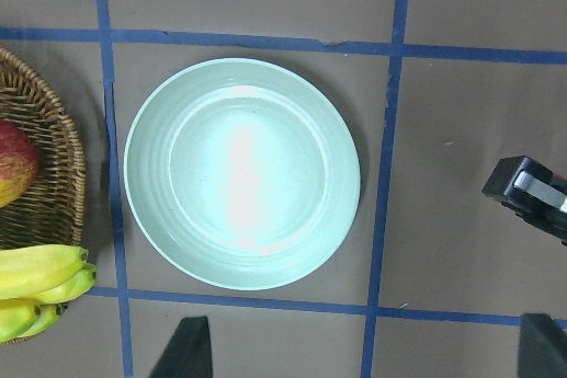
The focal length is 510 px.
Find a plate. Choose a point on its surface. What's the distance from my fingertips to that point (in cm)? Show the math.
Where the fingertips would meet: at (363, 325), depth ≈ 15.9 cm
Plate: at (241, 164), depth ≈ 43.8 cm
Forward = object depth − fingertip depth = 43.8 − 15.9 = 27.9 cm
Right of the fingertips ≈ -8.4 cm
Down from the fingertips ≈ -7.0 cm
Distance = √(forward² + right² + down²) = √(27.9² + (-8.4)² + (-7.0)²) = 30.0 cm
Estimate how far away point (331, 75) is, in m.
0.419
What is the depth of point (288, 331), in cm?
49.3
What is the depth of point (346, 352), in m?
0.497
